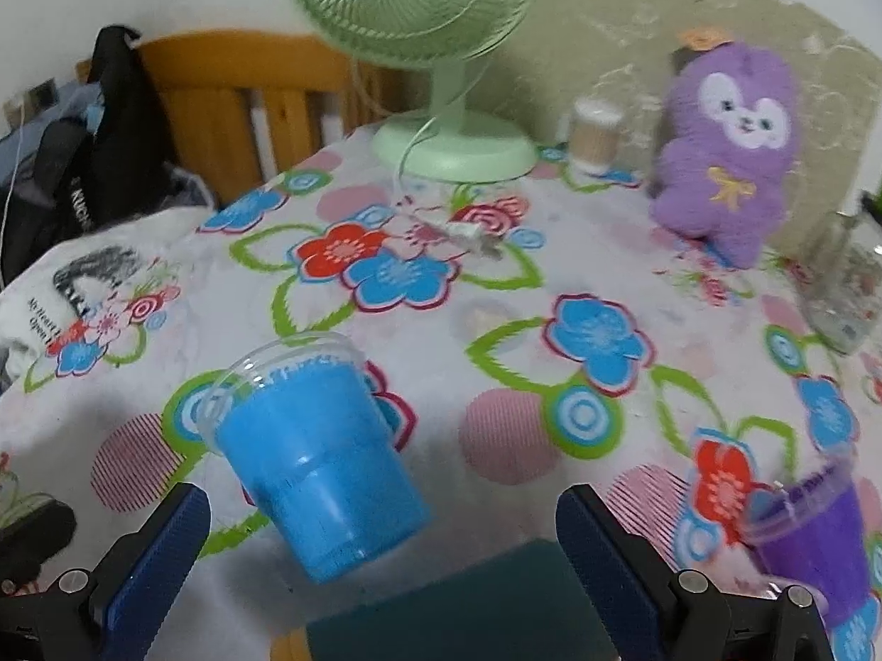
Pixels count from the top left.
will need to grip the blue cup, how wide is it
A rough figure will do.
Around 6 cm across.
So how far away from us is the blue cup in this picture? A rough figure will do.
The depth is 14 cm.
